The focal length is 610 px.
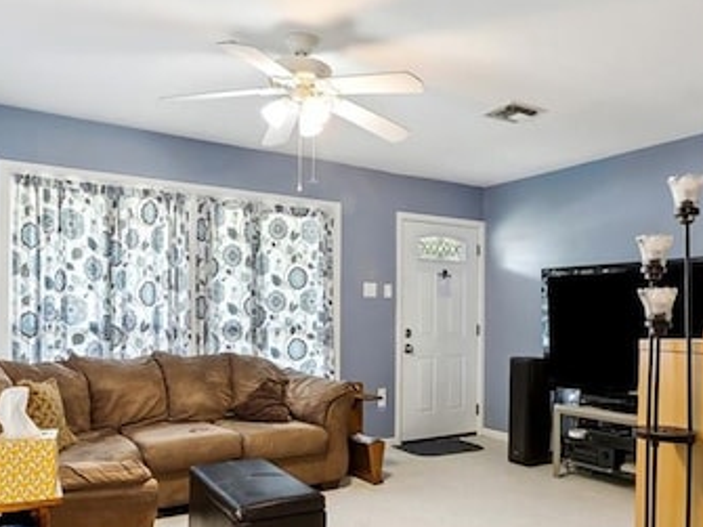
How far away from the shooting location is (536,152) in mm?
5011

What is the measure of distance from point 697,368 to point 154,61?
3032 mm

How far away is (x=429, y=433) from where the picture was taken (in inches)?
231

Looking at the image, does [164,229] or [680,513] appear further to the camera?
[164,229]

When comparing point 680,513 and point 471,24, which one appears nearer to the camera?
point 680,513

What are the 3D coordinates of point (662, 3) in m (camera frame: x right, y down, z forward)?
(1.32, -1.09, 2.64)

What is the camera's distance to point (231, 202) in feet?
16.5

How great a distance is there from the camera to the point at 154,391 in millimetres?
4234

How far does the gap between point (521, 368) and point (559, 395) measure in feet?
1.52

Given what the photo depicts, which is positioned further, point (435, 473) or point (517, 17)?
point (435, 473)

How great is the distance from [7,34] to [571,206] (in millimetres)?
4220

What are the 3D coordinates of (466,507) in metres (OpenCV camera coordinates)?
(0.75, 1.57, 3.77)

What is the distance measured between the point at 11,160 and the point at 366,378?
10.5 ft

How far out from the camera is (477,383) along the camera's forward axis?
6160mm

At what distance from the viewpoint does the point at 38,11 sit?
2969 mm

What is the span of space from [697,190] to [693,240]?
99.4 inches

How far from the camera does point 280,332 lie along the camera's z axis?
5140 mm

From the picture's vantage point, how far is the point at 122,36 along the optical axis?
3188 millimetres

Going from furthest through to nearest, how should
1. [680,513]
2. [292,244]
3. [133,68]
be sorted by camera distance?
[292,244] > [133,68] > [680,513]

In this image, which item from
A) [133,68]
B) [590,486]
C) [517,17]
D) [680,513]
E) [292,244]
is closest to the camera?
[680,513]

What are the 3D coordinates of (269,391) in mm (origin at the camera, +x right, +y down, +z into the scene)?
(-588, 949, 4462)

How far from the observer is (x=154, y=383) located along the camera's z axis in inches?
168

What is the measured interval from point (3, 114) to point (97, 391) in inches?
75.8
